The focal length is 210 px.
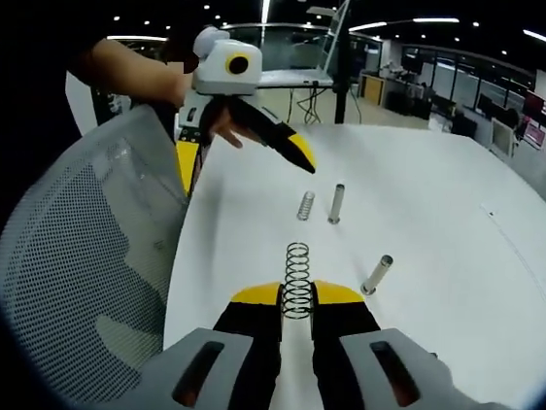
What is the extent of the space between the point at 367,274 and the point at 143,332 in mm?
271

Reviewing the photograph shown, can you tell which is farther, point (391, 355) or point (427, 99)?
point (427, 99)

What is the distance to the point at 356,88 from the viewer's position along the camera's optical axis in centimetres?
444.6

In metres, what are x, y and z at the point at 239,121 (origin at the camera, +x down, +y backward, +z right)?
(-0.101, -0.236, -0.042)

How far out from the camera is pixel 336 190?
0.809ft

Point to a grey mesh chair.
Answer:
(79, 256)

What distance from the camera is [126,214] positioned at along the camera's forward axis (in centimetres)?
21.5

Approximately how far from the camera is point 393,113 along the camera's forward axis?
3.848 meters

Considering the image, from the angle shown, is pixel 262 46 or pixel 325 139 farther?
pixel 262 46

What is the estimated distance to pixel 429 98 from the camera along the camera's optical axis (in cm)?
341.4

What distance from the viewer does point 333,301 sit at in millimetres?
86

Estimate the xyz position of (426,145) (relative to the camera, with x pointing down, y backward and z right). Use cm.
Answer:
(-19.4, -52.3, 50.9)

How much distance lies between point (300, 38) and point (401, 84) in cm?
281.8

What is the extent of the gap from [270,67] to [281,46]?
26.89 inches

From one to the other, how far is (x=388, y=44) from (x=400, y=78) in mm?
1455

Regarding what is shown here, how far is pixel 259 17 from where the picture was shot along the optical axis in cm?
372.1

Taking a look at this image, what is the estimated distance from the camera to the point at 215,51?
0.161 metres

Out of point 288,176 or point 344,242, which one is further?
point 288,176

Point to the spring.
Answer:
(298, 277)
